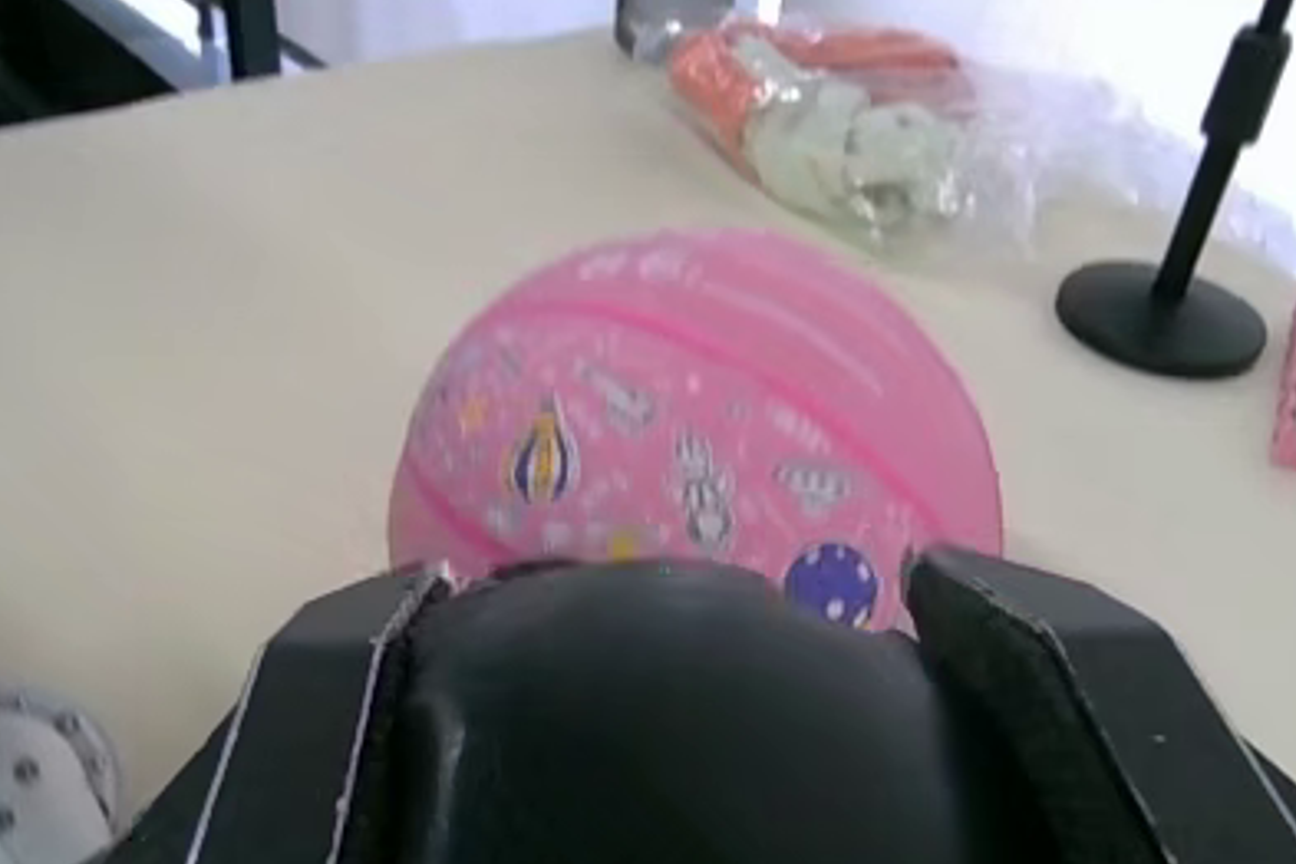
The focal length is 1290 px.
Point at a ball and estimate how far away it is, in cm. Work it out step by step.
Location: (674, 394)
Edges: (430, 380), (990, 452)
Size in pixels = √((990 - 430)² + (452 - 380)²) = 565 px
Real size ≈ 14.8 cm
Depth = focal length · real size / size in pixels = 1290 · 14.8 / 565 = 33.8 cm
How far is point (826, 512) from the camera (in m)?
0.30
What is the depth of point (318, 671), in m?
0.07
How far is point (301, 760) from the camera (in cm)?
6.7
